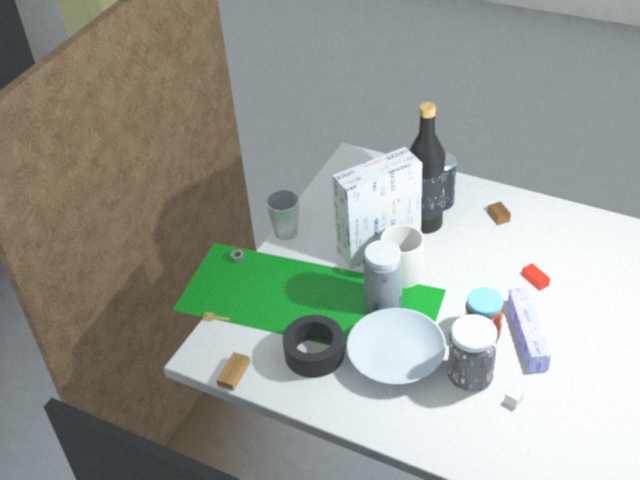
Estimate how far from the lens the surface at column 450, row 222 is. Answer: 1.95 metres or so.
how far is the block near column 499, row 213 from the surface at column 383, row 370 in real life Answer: 0.48 metres
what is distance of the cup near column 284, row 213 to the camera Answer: Somewhere near 1.87 metres.
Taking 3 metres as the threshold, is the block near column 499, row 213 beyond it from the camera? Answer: No.
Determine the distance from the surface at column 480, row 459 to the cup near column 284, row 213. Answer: Close to 0.65 metres.
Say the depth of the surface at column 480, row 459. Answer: The surface at column 480, row 459 sits about 1.51 metres away.
